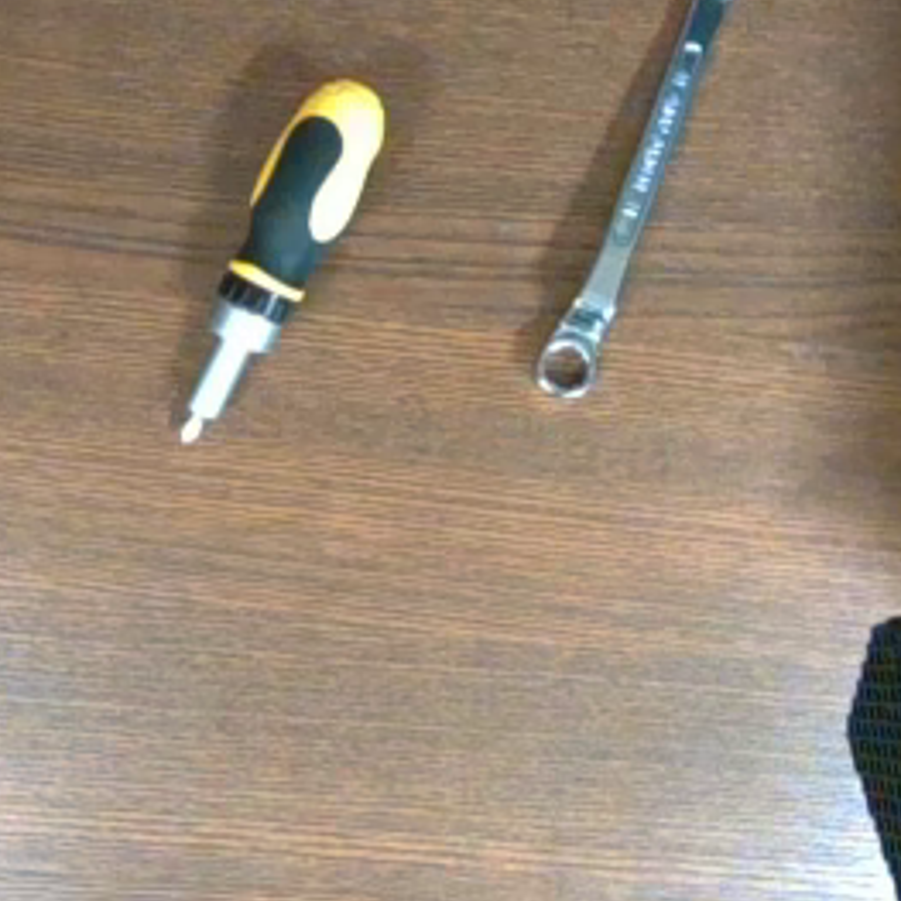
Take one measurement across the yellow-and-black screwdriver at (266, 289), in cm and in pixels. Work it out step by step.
Actual span ≈ 10.8 cm
Opposite edges: (215, 414), (352, 82)
Span in the image = √((352 − 215)² + (414 − 82)²) = 359 px
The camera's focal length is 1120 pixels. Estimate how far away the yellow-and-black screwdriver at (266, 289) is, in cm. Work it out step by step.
Distance = focal length × actual span / span in the image = 1120 × 10.8 / 359 = 33.7 cm
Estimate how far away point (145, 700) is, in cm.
34.6
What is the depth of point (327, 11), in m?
0.359
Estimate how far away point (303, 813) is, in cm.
34.3
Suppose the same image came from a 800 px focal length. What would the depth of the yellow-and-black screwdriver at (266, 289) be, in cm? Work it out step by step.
Distance = focal length × actual span / span in the image = 800 × 10.8 / 359 = 24.1 cm
